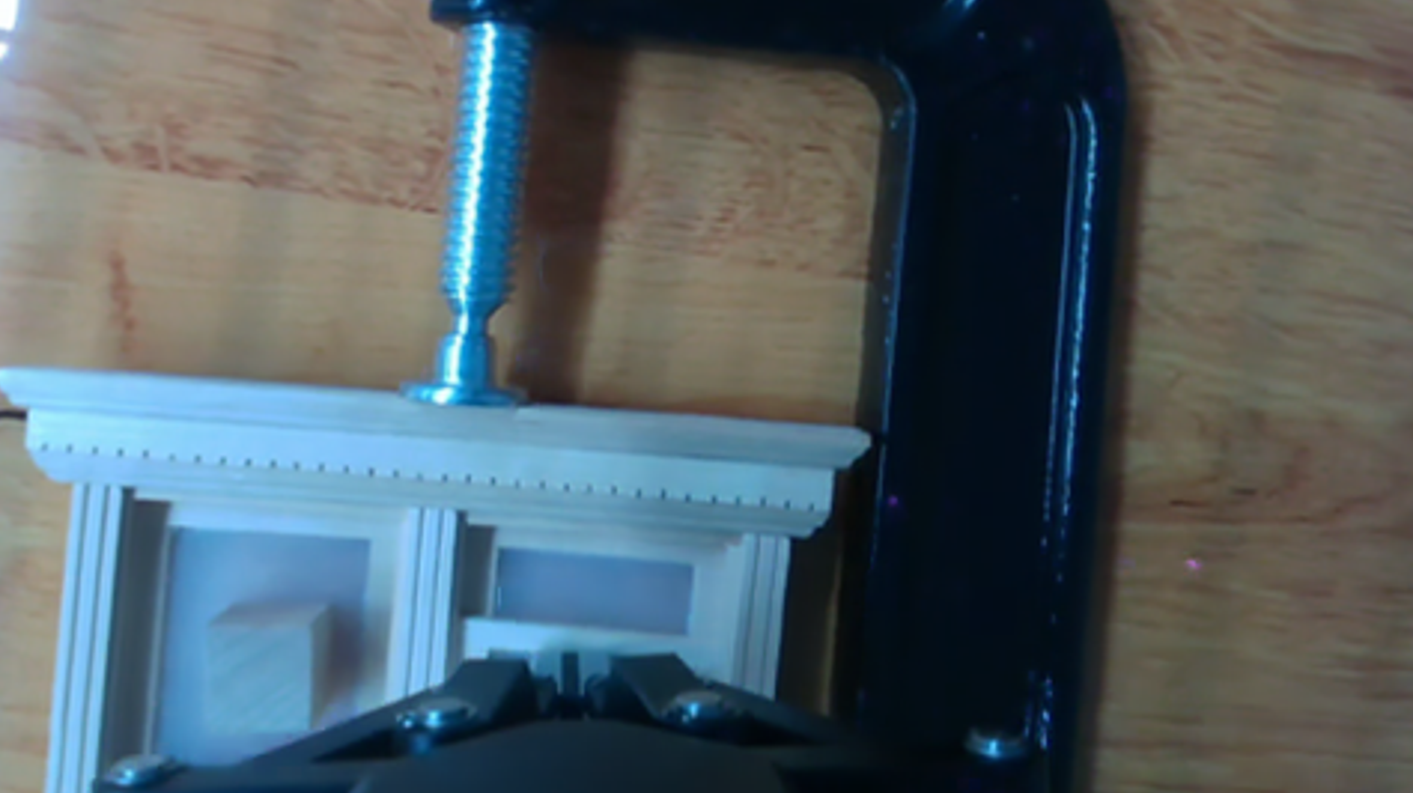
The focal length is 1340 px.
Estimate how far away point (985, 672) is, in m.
0.26
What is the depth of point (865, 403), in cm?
26.8
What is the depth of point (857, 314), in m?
0.27
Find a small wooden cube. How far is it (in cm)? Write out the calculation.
Location: (266, 645)
Edge pixels: (264, 731), (269, 603)
Apparent size = sqrt((269 - 264)^2 + (731 - 603)^2) = 128 px
True size ≈ 2.3 cm
Depth = focal length * true size / apparent size = 1340 * 2.3 / 128 = 24.1 cm
